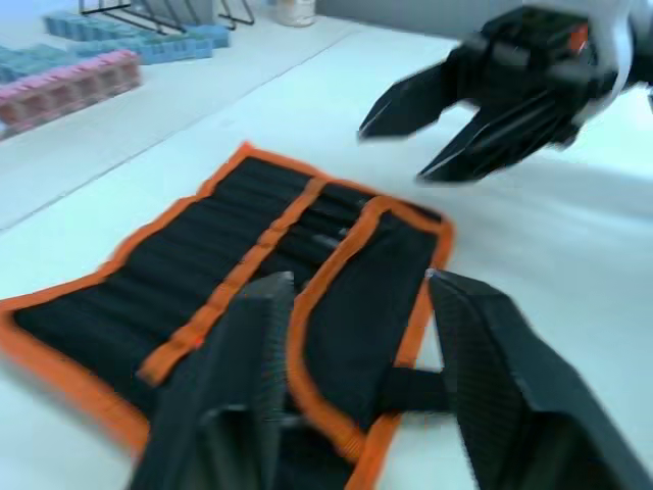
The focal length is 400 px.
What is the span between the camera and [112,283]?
207 millimetres

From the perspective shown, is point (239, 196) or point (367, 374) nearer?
point (367, 374)

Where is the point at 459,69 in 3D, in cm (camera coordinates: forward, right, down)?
(21.0, 7.0, -9.1)

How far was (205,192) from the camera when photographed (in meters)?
0.277

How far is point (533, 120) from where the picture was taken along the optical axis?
7.13 inches

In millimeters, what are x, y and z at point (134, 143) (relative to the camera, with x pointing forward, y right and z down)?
(339, -163, -85)

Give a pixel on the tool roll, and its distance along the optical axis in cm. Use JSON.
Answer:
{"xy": [235, 276], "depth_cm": 21.4}

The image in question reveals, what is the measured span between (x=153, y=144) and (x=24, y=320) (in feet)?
0.645

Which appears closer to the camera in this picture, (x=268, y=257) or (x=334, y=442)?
(x=334, y=442)

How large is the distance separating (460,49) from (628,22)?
0.079m

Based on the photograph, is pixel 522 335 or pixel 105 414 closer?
pixel 522 335

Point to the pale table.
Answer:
(572, 276)

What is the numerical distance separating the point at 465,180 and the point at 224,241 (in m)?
0.136

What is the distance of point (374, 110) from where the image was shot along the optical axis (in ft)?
0.653

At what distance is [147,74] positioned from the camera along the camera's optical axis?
46.1 cm

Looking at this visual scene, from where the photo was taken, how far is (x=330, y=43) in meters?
0.576

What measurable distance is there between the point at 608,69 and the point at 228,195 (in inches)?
8.66

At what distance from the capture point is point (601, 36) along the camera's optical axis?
0.610ft

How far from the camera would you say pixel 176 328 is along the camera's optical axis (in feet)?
0.610
